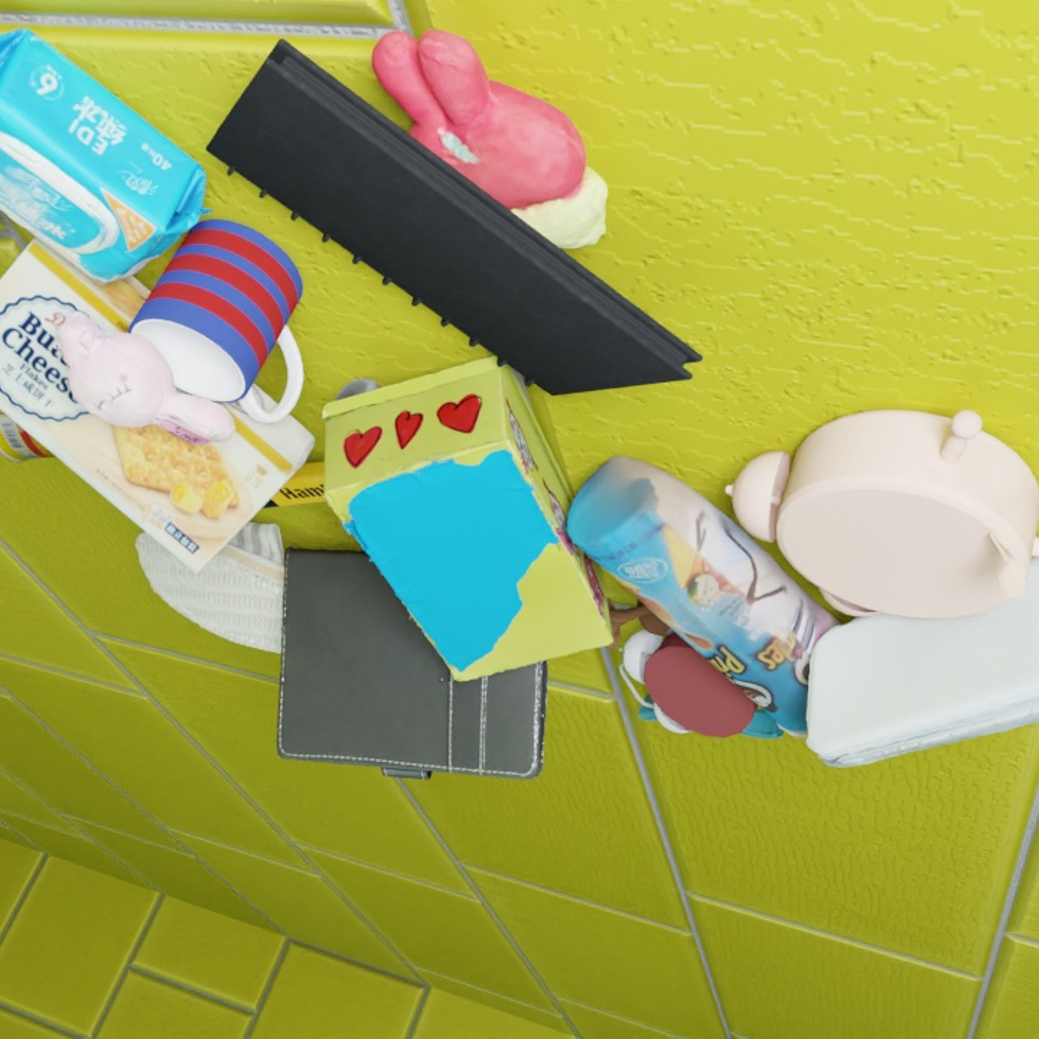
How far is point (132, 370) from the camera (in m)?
0.723
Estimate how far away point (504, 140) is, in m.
0.573
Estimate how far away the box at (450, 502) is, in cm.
83.5
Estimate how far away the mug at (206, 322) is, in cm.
77.7
